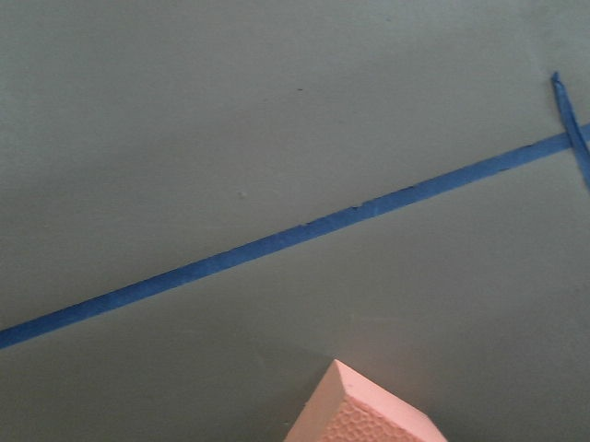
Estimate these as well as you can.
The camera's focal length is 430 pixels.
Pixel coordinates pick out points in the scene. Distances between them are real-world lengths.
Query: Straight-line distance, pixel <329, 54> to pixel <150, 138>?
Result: 11.7 cm
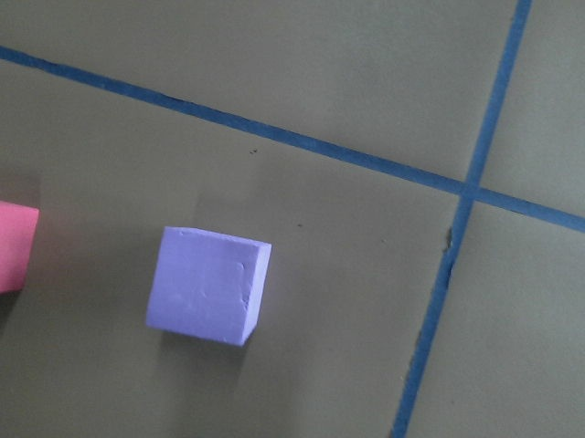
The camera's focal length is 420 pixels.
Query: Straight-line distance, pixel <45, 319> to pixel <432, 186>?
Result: 30.7 cm
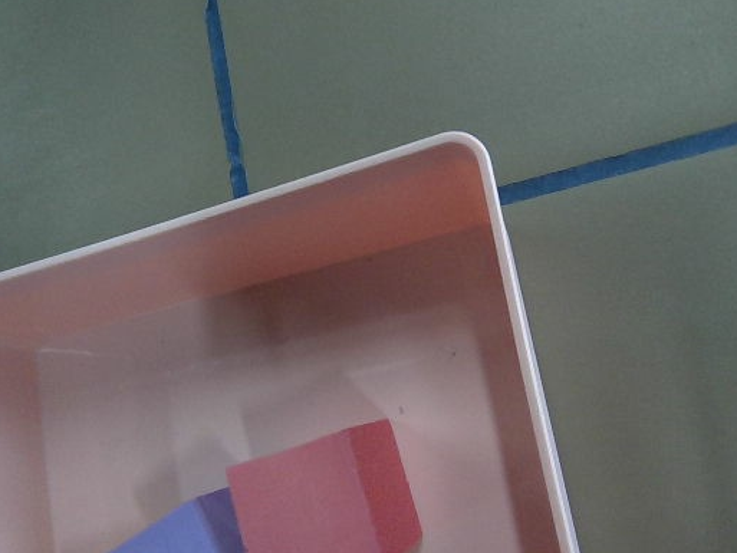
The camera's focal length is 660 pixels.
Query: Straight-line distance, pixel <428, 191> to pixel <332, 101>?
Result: 12.5 cm
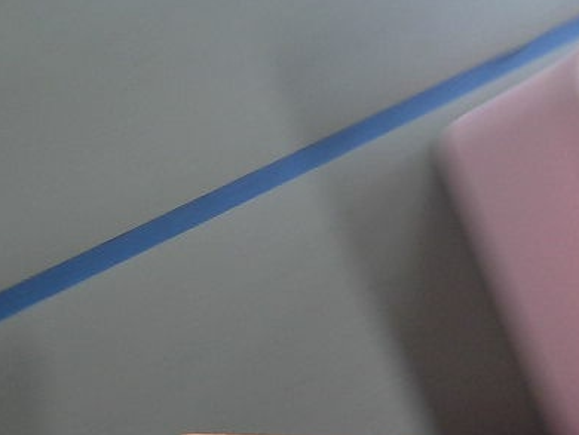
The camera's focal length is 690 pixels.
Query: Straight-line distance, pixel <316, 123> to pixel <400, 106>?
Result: 3.9 cm
